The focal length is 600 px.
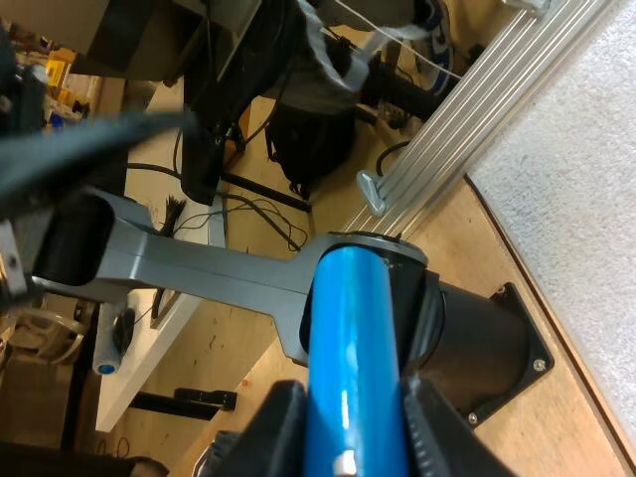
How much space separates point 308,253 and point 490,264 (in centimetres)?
16.7

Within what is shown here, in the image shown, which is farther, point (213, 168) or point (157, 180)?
point (157, 180)

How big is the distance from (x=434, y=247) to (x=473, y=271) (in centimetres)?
5.9

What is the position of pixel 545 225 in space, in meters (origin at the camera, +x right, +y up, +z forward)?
(0.161, 0.017, 0.446)

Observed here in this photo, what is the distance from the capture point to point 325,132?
1.950m

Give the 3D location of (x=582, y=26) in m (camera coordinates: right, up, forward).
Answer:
(0.196, 0.169, 0.464)

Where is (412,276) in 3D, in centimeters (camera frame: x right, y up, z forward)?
(5.6, -1.8, 38.3)

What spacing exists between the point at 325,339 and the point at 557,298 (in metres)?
0.344

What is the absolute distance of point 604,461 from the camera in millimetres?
356

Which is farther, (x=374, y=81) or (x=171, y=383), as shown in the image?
(x=171, y=383)

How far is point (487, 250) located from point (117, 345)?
42.30 inches

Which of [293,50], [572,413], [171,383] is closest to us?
[572,413]

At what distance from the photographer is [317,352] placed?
0.113 metres

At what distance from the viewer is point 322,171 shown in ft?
6.856

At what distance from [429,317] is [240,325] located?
6.804ft

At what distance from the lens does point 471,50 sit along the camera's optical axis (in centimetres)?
154.5

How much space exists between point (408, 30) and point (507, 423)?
4.115 ft

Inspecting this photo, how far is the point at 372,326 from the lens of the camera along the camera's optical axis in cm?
11.5

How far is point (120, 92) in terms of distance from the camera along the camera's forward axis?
2.959 m

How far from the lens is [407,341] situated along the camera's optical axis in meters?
0.385

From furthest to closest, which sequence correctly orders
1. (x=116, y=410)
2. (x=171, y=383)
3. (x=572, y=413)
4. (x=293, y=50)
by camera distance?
(x=171, y=383) → (x=116, y=410) → (x=293, y=50) → (x=572, y=413)

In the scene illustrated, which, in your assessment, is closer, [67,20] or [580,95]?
[580,95]

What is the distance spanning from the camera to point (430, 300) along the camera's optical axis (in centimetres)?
39.1
